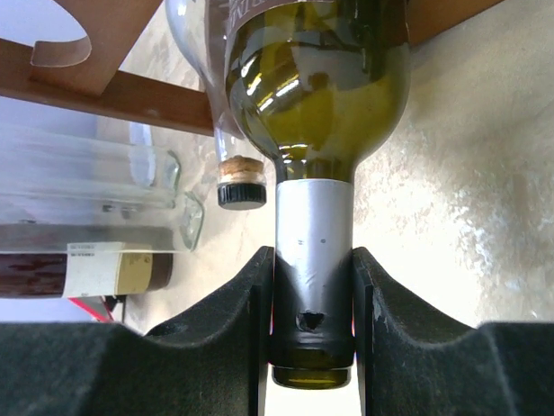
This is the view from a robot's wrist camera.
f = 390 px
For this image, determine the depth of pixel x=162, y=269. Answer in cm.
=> 45
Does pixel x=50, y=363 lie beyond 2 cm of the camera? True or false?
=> true
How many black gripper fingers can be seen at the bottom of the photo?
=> There are two black gripper fingers.
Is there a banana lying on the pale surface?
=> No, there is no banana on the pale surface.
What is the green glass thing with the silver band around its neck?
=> A wine bottle
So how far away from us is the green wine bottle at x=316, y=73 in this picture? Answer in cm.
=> 13
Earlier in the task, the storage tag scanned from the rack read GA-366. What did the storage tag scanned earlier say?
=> GA-366
